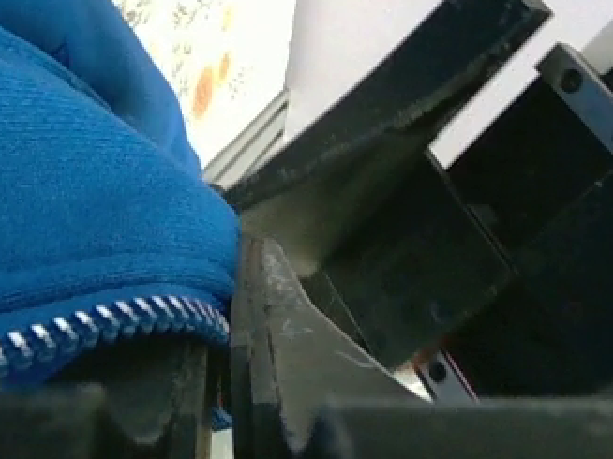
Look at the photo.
Q1. Could you tell me how far apart the spot at pixel [149, 203] and the spot at pixel [411, 158] really are? [millimetres] Leave out the unit.
A1. 111

Q2. i need the depth for the spot at pixel [533, 308]
[millimetres] Leave out the unit.
A2. 201

Q3. Quick one: how much further out is the spot at pixel [248, 47] than the spot at pixel [158, 371]? [millimetres] Leave out the unit.
A3. 538

